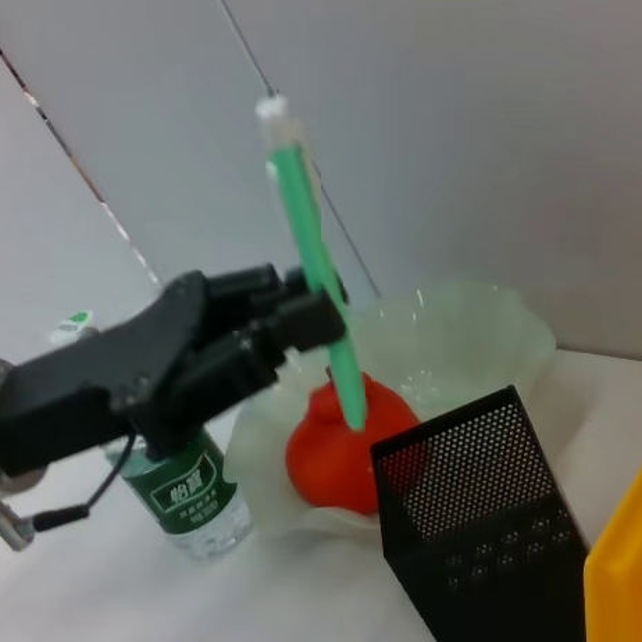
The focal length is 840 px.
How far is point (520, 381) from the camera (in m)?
0.501
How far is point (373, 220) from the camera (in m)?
0.612
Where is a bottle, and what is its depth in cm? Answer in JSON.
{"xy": [202, 510], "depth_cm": 52.5}
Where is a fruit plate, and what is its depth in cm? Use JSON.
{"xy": [449, 343], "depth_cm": 57.3}
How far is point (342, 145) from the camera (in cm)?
57.9
